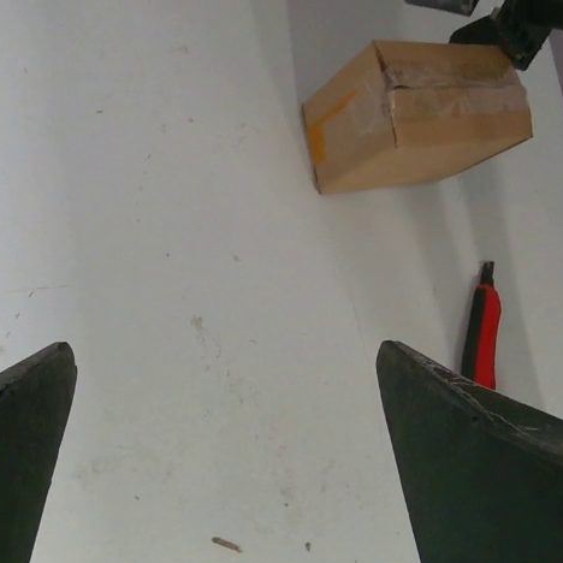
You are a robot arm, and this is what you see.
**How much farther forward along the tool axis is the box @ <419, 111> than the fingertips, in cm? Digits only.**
31

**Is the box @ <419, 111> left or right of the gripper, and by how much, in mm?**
right by 161

